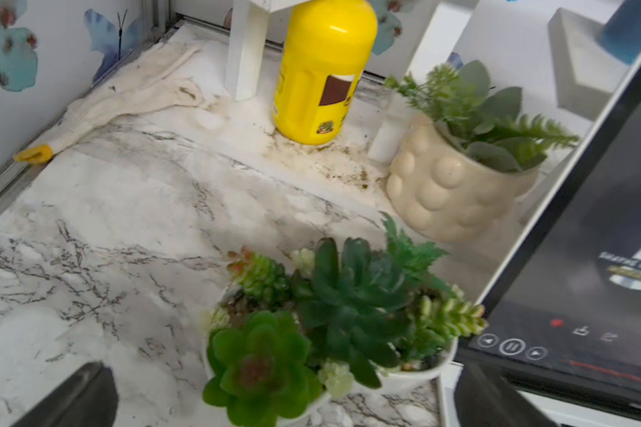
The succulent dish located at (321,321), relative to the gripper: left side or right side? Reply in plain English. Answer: Relative to the gripper, the succulent dish located at (321,321) is on the right.
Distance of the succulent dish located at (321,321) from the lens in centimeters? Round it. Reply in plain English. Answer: Measured from the camera, the succulent dish located at (321,321) is 19 centimetres away.
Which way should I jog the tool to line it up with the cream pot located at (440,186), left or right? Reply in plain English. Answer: To reach the cream pot located at (440,186), the hand has to go right.
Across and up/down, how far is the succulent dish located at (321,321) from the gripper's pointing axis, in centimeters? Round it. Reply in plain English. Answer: To line the gripper up with the succulent dish located at (321,321) in its own frame, it should move 2 centimetres right and 6 centimetres down.
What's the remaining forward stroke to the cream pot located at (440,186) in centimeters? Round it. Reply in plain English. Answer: Depth-wise, along the approach, the cream pot located at (440,186) lies in front of the fingers by 18 centimetres.
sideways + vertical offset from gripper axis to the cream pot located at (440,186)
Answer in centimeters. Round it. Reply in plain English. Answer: Aligning the claw with the cream pot located at (440,186) in the gripper's frame takes 12 centimetres right and 4 centimetres down.
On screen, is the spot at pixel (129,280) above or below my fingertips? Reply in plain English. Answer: The spot at pixel (129,280) appears above the fingertips in the camera image.
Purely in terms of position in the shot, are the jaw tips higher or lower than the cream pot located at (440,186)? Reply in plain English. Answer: The jaw tips are lower in the shot.
